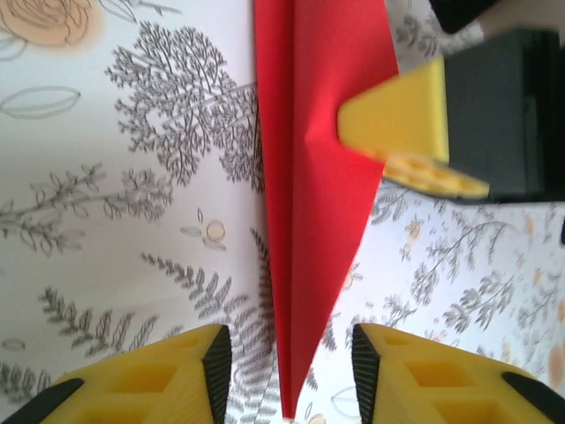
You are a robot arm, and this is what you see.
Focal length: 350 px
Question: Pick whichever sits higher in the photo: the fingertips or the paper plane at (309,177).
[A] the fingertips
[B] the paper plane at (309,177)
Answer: [B] the paper plane at (309,177)

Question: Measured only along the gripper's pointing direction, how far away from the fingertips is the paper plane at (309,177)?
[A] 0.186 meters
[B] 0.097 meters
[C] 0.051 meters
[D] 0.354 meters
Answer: [C] 0.051 meters

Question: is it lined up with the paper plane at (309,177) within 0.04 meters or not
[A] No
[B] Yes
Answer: [B] Yes

